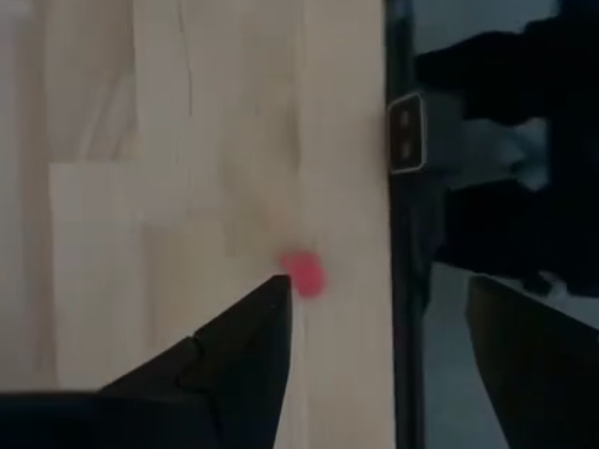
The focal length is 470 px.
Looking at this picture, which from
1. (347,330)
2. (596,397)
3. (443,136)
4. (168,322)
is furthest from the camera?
(347,330)

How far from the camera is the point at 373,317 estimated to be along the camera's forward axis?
11.97 inches

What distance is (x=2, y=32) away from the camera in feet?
0.861

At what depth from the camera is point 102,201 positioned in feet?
0.896

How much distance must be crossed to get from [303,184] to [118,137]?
109 mm

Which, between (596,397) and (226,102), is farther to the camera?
(226,102)

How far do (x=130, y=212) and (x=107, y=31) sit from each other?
0.335 feet

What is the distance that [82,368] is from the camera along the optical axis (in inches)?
10.76

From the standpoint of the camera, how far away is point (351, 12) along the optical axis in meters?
0.297

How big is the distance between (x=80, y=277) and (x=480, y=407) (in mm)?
272

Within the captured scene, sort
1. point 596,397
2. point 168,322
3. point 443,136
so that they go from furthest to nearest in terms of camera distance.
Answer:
1. point 168,322
2. point 443,136
3. point 596,397

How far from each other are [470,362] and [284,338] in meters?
0.262

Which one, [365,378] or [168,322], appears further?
[365,378]

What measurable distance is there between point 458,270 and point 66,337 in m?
0.241

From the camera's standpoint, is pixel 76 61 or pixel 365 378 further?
pixel 365 378

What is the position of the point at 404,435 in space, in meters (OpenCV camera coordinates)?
(0.070, 0.140, 0.309)

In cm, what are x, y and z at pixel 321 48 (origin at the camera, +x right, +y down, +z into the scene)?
(1.4, -11.0, 29.4)

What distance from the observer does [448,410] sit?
1.037 ft

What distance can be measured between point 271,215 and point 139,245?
0.078 metres

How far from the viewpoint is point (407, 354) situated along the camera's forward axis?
308 mm

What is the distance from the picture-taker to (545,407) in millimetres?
71

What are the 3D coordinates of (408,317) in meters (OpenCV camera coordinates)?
(0.073, 0.061, 0.308)

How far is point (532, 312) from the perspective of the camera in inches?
3.19
